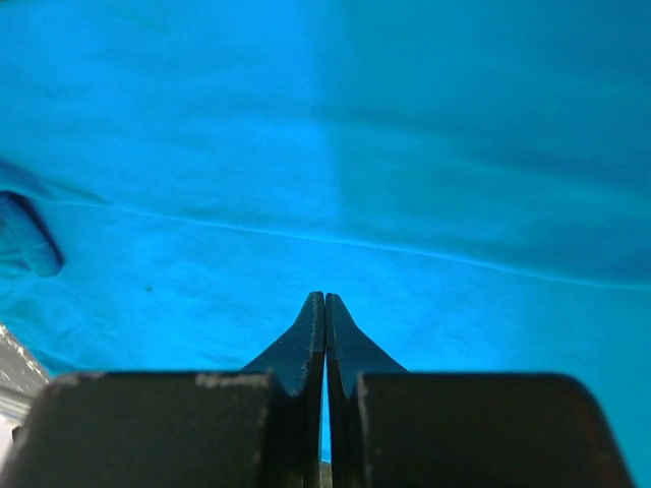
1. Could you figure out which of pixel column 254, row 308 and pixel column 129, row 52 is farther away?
It would be pixel column 254, row 308.
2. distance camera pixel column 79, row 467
Around 30 mm.
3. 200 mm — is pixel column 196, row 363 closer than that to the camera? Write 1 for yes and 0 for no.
0
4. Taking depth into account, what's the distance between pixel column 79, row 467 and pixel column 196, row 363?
About 314 mm apart.
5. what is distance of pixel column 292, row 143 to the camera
Looks like 173 mm.
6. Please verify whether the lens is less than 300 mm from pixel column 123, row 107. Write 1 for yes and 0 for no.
1
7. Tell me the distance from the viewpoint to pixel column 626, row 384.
Pixel column 626, row 384 sits about 179 mm away.
